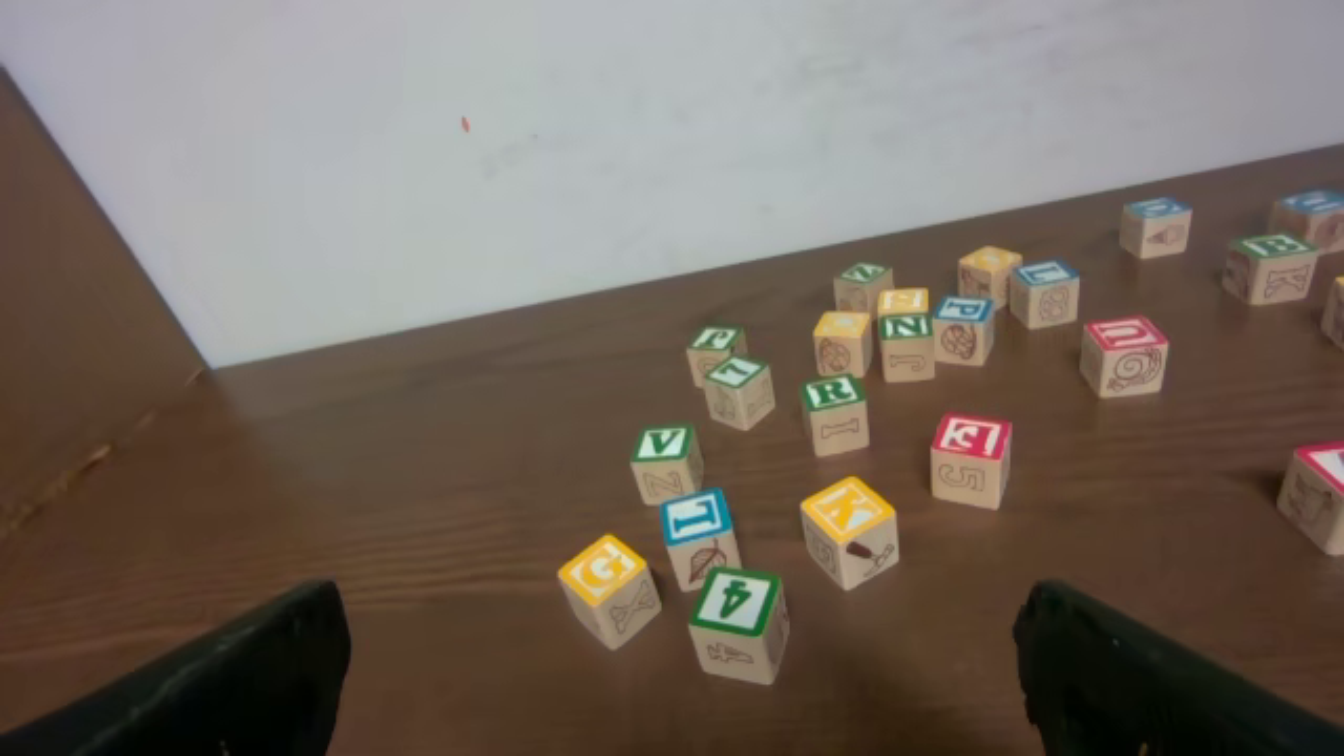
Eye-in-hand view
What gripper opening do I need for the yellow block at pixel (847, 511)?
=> roughly 0.03 metres
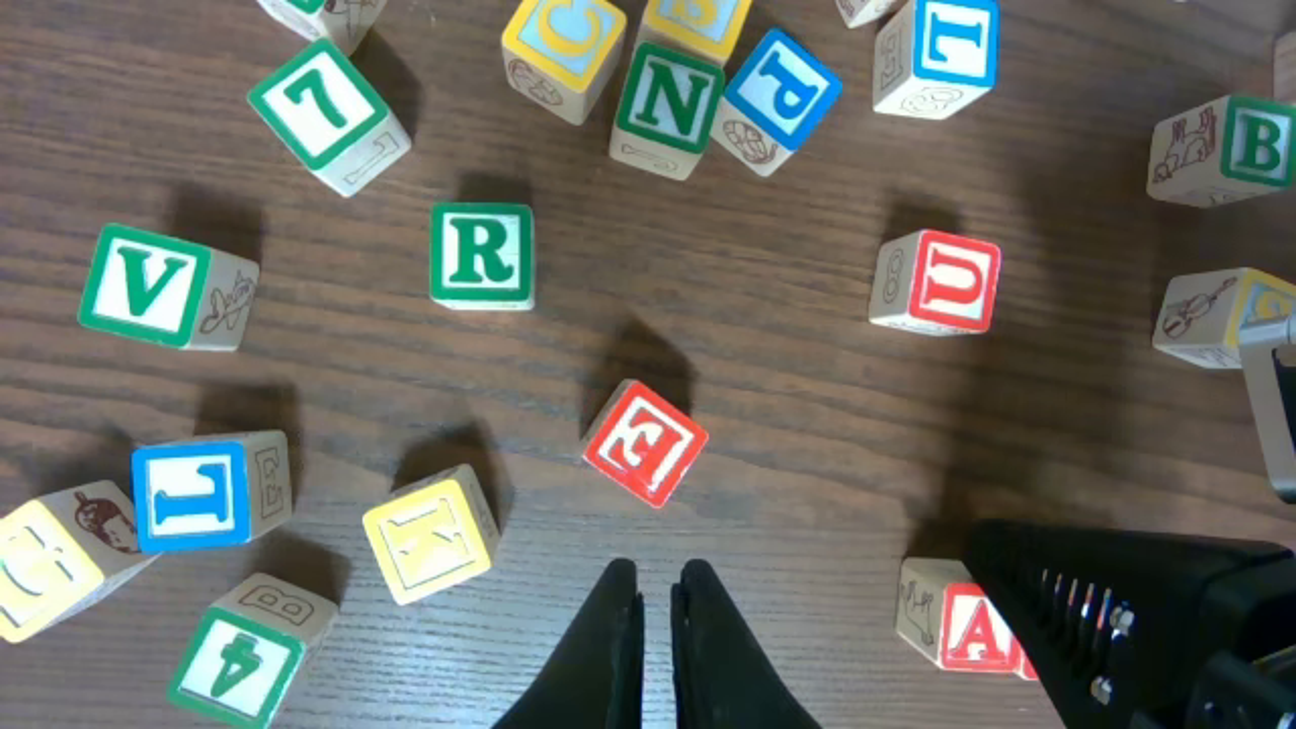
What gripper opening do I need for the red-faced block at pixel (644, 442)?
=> roughly 0.03 metres
